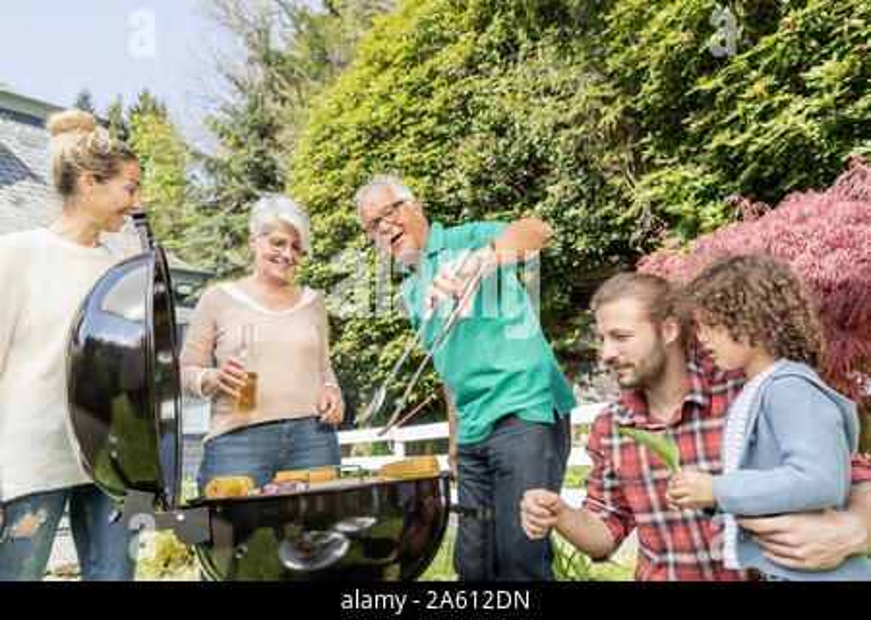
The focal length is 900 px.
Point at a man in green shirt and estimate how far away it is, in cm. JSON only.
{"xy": [484, 372], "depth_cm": 255.9}
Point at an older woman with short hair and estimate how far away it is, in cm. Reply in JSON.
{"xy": [275, 351], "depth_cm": 267.3}
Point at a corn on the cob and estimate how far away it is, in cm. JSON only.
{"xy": [413, 467], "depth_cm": 185.7}
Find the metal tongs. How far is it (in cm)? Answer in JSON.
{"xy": [432, 349], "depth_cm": 181.2}
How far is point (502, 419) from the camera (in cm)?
251.3
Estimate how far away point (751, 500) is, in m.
1.65
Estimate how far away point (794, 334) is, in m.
1.82
